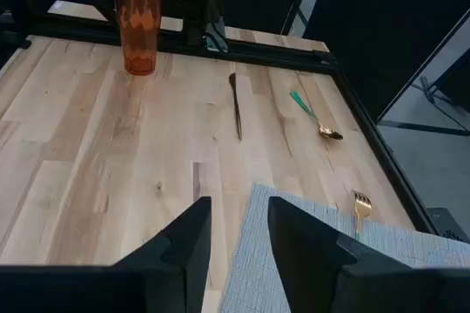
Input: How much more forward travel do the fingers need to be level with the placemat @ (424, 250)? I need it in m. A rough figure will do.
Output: 0.24 m.
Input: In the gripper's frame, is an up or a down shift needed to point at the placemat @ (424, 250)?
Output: Down.
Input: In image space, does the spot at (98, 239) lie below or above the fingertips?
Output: Below.
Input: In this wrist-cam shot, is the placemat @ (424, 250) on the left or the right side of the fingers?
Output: Right.
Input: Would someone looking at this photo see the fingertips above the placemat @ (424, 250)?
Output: Yes.
